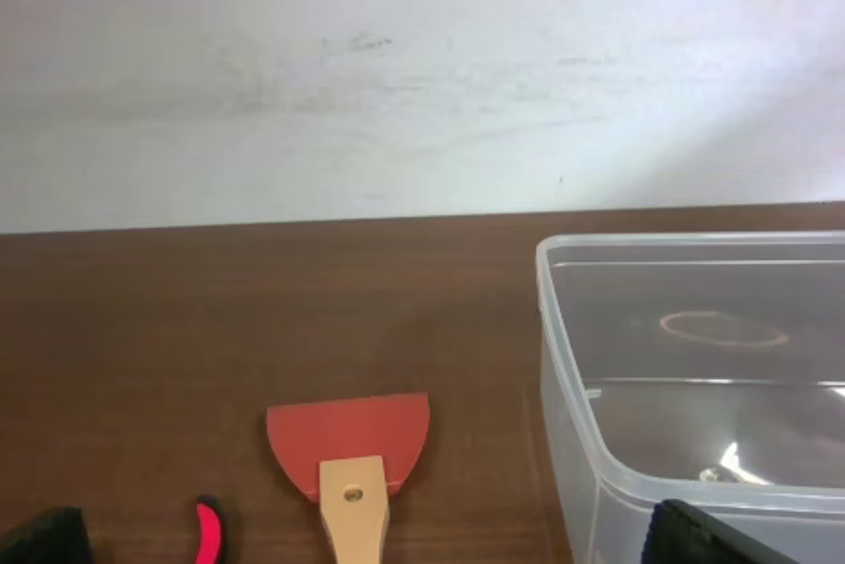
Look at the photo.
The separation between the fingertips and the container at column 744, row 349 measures 33.3 cm.
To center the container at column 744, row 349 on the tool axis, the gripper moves 22.1 cm right and 9.1 cm down.
